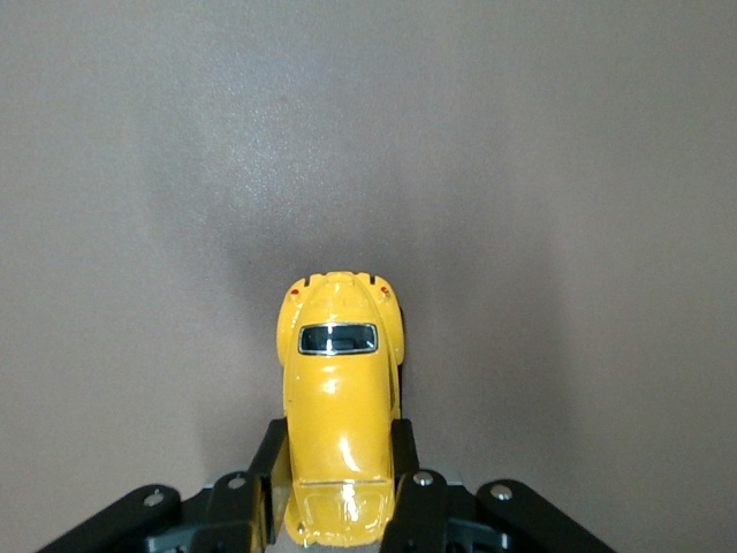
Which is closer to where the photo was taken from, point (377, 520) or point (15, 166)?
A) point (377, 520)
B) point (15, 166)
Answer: A
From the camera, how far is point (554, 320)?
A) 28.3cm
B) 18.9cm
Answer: B
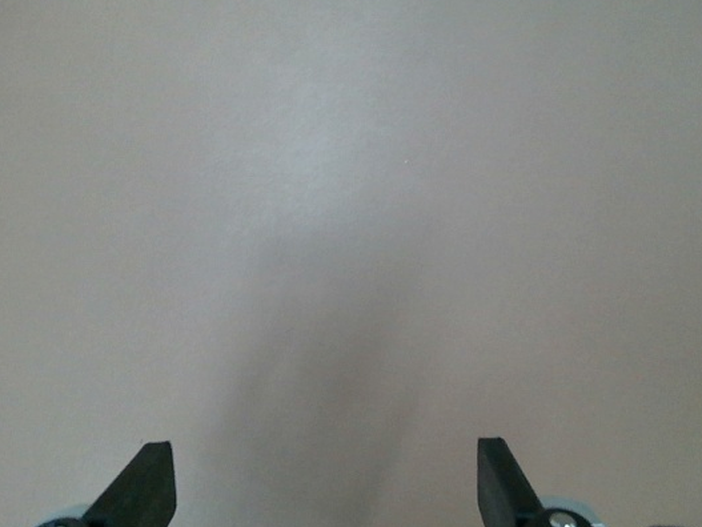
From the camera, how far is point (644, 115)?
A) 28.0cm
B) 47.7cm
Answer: B
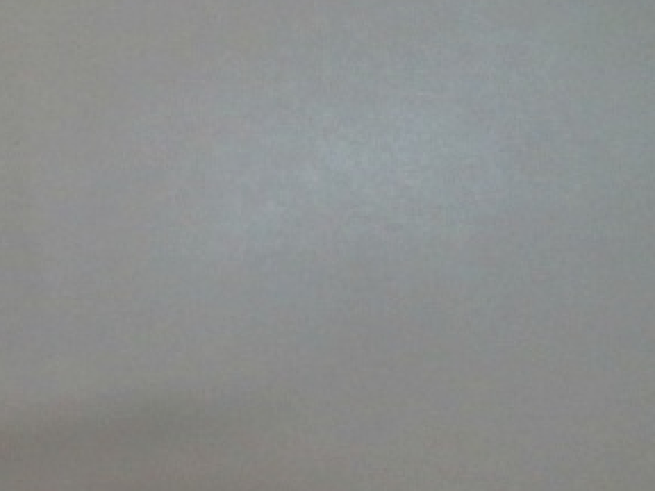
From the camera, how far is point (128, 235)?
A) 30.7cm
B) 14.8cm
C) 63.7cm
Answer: C
